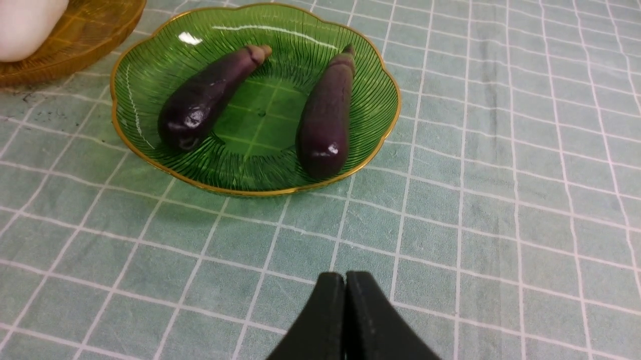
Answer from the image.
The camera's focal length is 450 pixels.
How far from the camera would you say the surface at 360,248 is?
35.3 centimetres
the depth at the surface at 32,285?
30.9 centimetres
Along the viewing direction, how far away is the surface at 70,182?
36.2 centimetres
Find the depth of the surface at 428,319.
32.4 centimetres
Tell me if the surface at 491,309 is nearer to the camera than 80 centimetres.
yes
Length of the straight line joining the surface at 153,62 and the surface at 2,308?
24.0 centimetres
